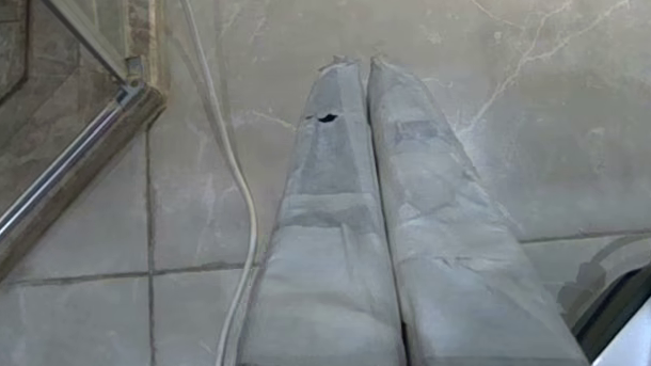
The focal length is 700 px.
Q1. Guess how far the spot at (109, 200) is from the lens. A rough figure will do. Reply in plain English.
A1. The camera is 60 centimeters from the spot at (109, 200).

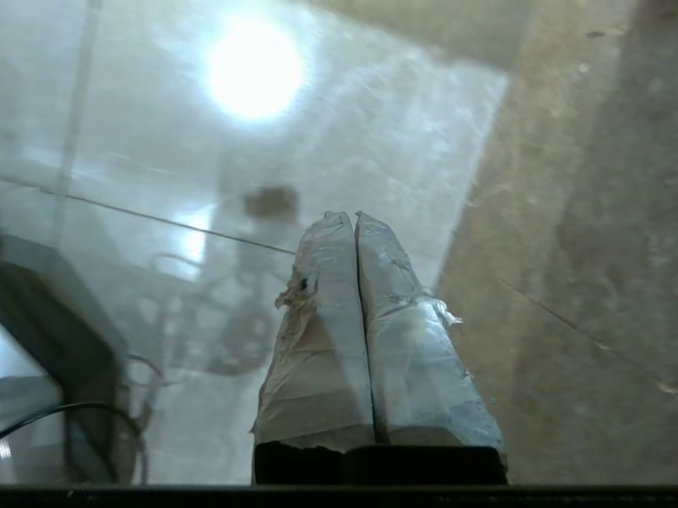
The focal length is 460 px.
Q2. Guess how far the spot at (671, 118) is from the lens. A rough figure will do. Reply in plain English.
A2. The camera is 39 centimeters from the spot at (671, 118).

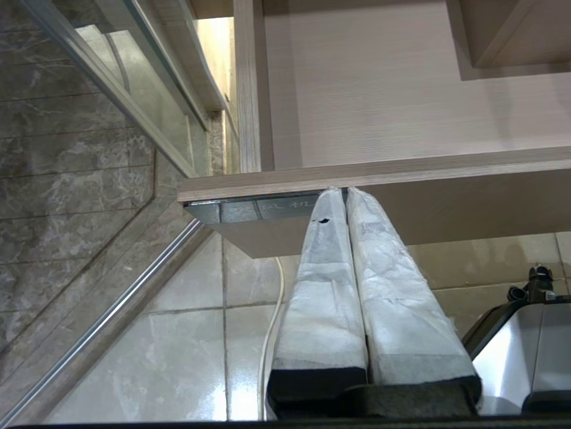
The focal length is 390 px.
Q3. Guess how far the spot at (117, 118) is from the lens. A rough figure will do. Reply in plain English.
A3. The camera is 66 centimeters from the spot at (117, 118).

